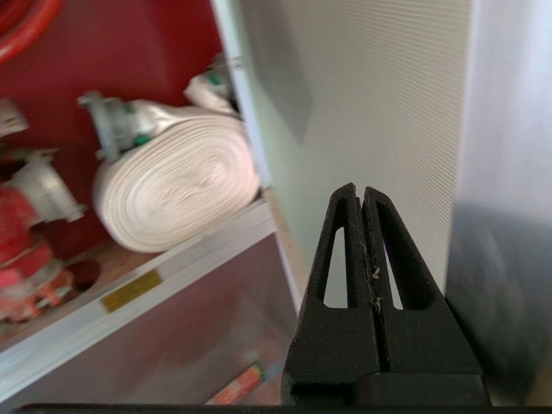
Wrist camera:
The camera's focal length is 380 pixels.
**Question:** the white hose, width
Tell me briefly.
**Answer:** About 17.8 cm across.

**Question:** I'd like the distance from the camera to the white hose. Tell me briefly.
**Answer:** Looks like 63.0 cm.

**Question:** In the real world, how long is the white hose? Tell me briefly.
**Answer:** Best guess, 26.1 cm.

